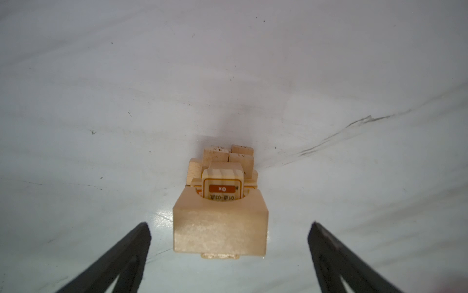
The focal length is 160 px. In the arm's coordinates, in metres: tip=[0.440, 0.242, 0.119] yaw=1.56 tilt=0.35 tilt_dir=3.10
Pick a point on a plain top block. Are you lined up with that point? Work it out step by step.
Plain top block: at (220, 228)
Where the gripper would land: (226, 224)
Gap right in the picture ~ -0.003 m
Gap up in the picture ~ -0.003 m
Picture right, in the arm's axes = (cos(yaw), sin(yaw)) = (cos(1.56), sin(1.56)) = (0.011, 1.000)
Picture up, in the arm's axes = (-sin(yaw), cos(yaw)) = (-1.000, 0.011)
Move = gap right * picture right + gap up * picture up = -0.003 * (0.011, 1.000) + (-0.003) * (-1.000, 0.011) = (0.003, -0.003) m
Target = tip + move = (0.440, 0.242) + (0.003, -0.003) = (0.443, 0.239) m
Distance to move = sqrt(0.003**2 + (-0.003)**2) = 0.004 m
Lined up (within 0.02 m)? 0.004 < 0.02, so yes
